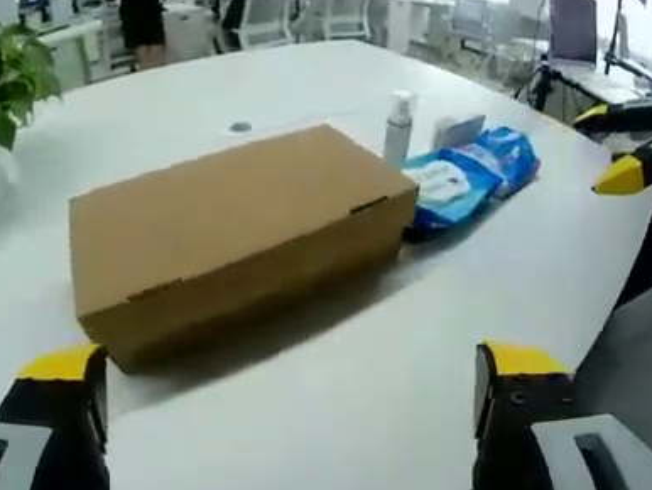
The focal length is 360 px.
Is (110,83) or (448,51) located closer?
(110,83)

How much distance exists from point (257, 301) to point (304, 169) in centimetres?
12.9

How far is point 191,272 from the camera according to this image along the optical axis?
0.227 m

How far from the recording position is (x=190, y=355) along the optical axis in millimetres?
275

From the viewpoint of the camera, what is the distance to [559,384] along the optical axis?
8.2 centimetres

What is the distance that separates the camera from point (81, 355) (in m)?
0.091

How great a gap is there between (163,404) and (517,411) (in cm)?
25.4

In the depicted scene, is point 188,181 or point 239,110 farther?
point 239,110

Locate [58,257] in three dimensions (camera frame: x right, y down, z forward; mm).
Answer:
(-313, 27, 336)

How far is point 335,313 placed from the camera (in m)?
0.322

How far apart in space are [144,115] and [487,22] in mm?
4634

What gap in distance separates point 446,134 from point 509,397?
1.583 feet

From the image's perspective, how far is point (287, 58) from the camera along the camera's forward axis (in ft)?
3.173

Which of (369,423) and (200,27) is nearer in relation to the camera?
(369,423)

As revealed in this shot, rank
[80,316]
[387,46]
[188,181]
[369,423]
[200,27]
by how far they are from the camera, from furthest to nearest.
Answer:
[387,46] → [200,27] → [188,181] → [369,423] → [80,316]

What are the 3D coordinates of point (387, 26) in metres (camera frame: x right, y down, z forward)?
(0.778, -2.495, 3.540)

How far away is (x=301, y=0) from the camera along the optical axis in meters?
3.139

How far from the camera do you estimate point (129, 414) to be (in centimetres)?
22.8

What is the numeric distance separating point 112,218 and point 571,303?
46.7 cm

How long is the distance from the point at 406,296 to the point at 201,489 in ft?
0.808

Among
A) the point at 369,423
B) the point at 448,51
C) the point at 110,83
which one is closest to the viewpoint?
the point at 369,423

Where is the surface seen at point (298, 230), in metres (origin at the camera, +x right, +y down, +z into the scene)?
(-0.021, -0.011, 0.263)

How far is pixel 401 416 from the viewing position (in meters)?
0.250
